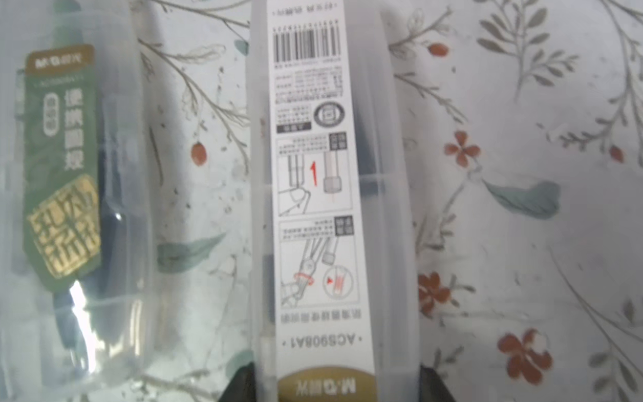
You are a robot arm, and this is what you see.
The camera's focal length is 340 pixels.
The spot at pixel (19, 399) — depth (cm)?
10.6 centimetres
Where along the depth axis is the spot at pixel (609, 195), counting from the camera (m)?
0.120 metres
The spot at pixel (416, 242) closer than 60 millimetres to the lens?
no
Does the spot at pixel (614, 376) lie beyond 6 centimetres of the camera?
yes
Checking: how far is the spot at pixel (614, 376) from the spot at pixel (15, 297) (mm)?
188 millimetres
